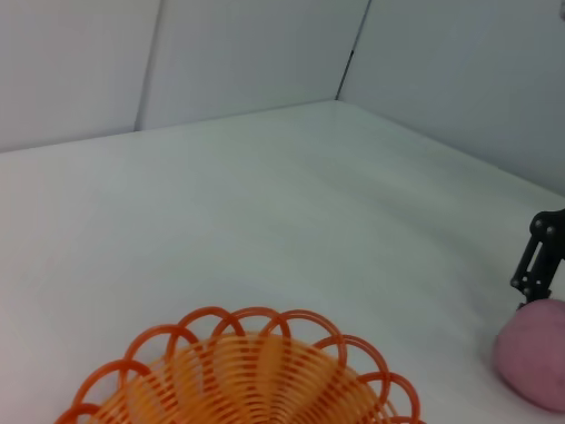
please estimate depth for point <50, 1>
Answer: about 46.1 cm
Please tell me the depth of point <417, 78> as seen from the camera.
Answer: about 85.4 cm
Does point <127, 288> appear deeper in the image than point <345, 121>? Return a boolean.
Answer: false
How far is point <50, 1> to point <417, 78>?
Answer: about 51.2 cm
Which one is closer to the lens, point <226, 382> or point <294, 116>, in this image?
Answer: point <226, 382>
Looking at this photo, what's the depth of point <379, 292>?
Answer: about 46.5 cm
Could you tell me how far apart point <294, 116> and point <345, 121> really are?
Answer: about 7.5 cm
